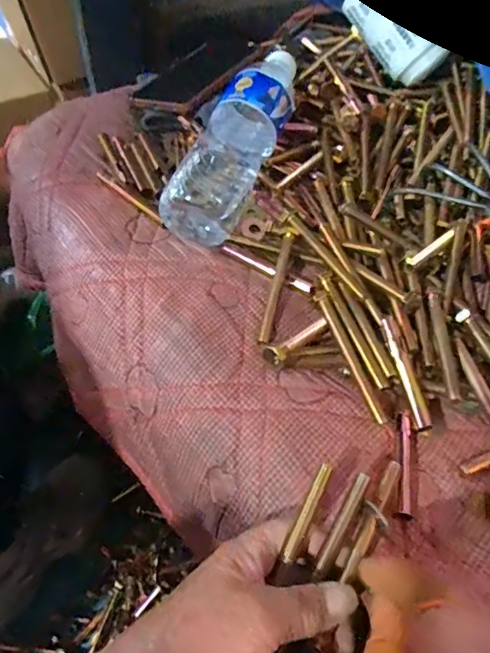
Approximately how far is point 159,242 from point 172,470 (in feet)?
0.604

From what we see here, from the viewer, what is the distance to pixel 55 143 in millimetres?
481

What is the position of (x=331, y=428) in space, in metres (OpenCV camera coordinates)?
(0.057, 0.066, 0.313)

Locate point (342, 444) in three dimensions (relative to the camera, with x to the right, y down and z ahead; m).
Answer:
(0.062, 0.075, 0.306)

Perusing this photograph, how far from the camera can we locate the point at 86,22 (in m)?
0.604

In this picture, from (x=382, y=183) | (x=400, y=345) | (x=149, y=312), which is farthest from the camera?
(x=382, y=183)

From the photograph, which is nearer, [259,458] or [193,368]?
[259,458]

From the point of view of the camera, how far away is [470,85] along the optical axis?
46.3cm

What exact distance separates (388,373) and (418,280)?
0.315 ft

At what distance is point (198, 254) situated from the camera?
39.9 centimetres

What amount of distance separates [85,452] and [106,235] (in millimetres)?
399

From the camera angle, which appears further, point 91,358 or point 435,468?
point 91,358

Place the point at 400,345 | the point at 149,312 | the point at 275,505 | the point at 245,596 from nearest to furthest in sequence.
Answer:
1. the point at 245,596
2. the point at 275,505
3. the point at 400,345
4. the point at 149,312

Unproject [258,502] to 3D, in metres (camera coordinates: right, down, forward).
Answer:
(0.009, 0.110, 0.301)

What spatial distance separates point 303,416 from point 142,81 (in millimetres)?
420

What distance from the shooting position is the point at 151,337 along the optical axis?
0.366 m

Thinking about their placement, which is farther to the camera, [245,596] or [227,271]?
[227,271]

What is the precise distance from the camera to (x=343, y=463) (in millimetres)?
297

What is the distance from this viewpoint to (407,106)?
1.573 ft

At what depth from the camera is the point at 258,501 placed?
0.302 metres

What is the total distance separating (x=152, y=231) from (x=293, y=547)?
275mm

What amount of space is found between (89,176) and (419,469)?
0.372 meters

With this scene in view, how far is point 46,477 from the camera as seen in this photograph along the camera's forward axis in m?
0.661
